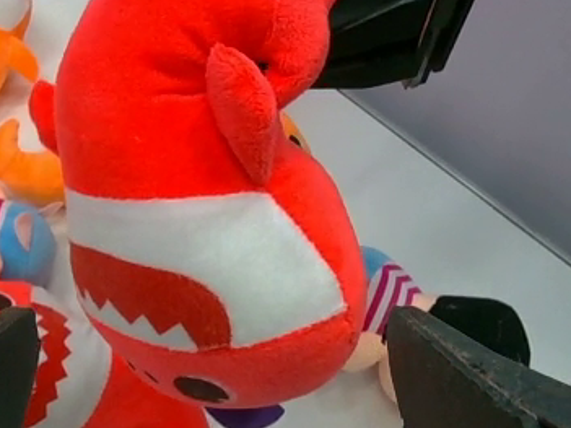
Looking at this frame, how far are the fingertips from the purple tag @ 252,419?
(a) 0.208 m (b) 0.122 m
(b) 0.122 m
